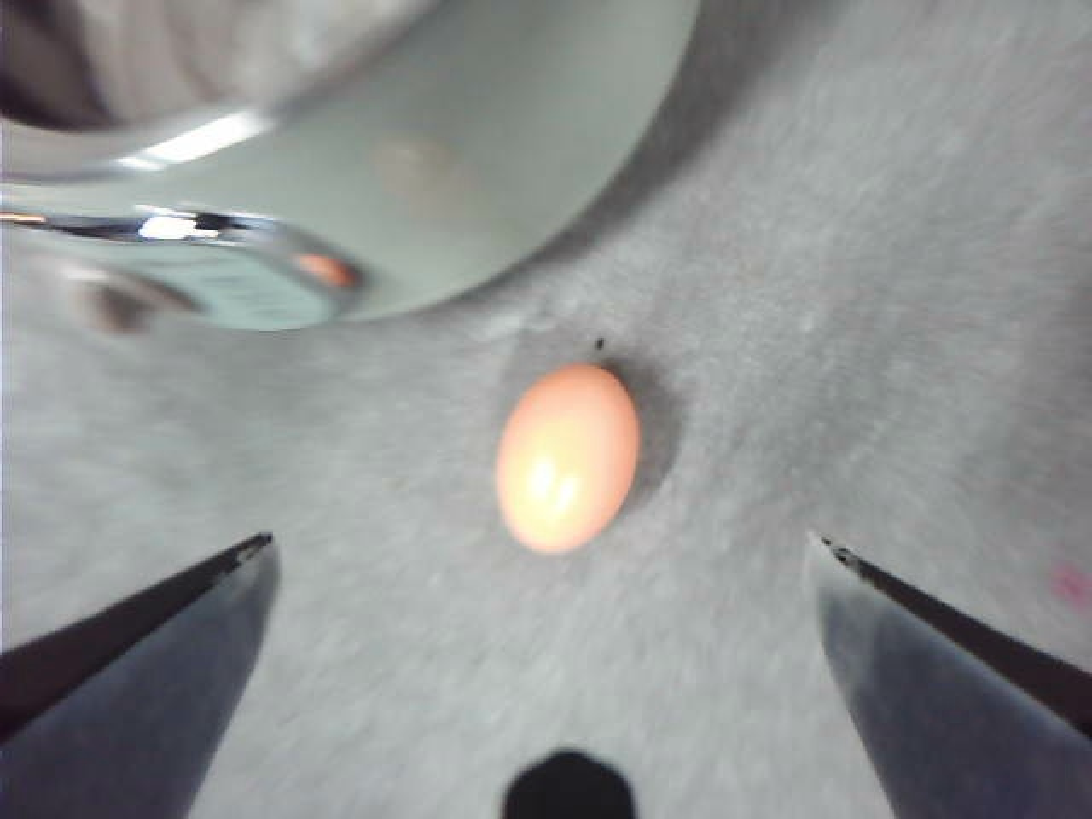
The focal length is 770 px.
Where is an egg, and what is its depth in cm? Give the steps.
Position in the image: (570, 442)
Edge pixels: (540, 552), (593, 366)
Size in the image = √((593 - 540)² + (552 - 366)²) = 193 px
Real size ≈ 6.0 cm
Distance from the camera = focal length × real size / size in the image = 770 × 6.0 / 193 = 23.9 cm
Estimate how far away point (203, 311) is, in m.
0.22
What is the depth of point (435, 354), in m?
0.28
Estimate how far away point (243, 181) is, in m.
0.17
